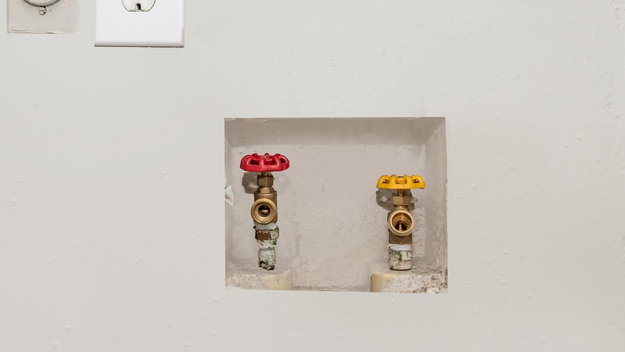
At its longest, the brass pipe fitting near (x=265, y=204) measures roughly 11.3 cm.
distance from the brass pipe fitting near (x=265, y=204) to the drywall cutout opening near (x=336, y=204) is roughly 7.5 cm
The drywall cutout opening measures 22.2 cm across.
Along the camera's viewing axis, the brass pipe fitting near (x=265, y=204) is 75.5 cm out.
